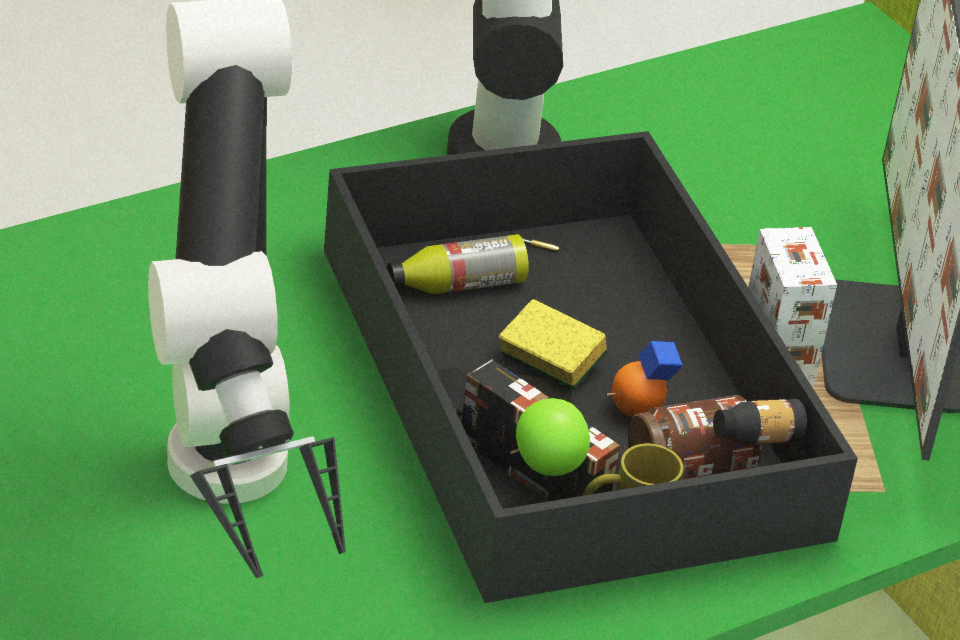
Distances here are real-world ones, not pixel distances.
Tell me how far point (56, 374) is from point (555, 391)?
0.554 m

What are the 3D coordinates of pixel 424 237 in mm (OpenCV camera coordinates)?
(-66, -99, 3127)

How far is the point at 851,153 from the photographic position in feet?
11.043

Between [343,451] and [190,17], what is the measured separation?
1.836ft

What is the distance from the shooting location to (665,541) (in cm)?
270.4

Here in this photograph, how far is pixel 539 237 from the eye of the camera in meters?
3.160

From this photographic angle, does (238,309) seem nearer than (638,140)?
Yes

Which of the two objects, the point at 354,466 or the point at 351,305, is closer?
the point at 354,466

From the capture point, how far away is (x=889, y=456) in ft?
9.548

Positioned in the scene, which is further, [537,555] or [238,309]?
[537,555]

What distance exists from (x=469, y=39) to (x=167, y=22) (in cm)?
258.6

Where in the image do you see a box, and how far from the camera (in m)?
[794,291], 2.869 m

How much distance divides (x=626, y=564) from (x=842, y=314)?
0.535 meters

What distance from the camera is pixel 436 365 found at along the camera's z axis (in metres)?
2.955

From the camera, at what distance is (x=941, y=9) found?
2938 millimetres

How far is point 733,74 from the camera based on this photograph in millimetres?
3484

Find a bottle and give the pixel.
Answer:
(762, 421)

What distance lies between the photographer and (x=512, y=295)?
3.067 m

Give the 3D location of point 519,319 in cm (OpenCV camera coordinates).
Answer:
(4.5, -0.1, 296.6)
